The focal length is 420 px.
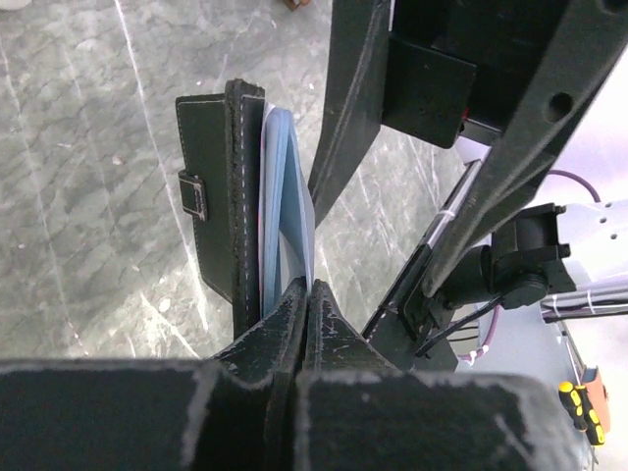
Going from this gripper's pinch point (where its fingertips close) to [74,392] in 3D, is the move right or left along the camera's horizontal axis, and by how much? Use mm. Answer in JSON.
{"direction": "left", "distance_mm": 19}

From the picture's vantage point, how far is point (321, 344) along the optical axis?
3.44 inches

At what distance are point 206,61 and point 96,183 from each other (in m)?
0.143

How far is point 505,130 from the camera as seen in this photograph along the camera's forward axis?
0.477 ft

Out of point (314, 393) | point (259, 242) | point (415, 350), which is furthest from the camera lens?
point (415, 350)

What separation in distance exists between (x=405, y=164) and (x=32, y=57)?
0.386 m

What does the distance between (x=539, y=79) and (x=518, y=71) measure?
0.112 ft

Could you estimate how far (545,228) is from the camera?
0.394 metres

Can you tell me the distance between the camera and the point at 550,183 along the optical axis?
0.656 m

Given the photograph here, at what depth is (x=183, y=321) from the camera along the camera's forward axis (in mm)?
271

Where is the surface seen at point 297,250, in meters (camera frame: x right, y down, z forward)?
(-0.005, 0.005, 0.130)

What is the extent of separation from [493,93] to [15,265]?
9.54 inches

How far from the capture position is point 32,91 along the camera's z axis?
24.4 centimetres

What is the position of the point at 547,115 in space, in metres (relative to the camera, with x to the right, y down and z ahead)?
(0.077, -0.040, 0.136)

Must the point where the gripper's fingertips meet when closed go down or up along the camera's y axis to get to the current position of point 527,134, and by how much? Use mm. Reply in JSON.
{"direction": "up", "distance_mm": 53}

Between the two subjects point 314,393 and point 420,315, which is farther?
point 420,315

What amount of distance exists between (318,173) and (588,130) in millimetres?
590

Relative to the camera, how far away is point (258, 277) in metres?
0.121

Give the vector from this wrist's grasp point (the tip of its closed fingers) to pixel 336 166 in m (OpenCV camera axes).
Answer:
(0.009, -0.047, 0.026)

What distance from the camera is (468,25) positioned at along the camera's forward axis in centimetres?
15.9

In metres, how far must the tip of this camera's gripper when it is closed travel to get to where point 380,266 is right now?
0.289

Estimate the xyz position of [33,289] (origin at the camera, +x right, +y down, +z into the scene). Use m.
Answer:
(-0.143, 0.028, 0.220)

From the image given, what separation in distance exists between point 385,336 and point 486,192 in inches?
11.10

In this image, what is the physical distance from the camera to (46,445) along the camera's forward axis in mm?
31

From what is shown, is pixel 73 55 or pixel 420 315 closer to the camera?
pixel 73 55

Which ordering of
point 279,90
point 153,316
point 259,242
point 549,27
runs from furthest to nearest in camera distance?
point 279,90 > point 153,316 > point 549,27 > point 259,242

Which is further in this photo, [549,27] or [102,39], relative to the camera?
[102,39]
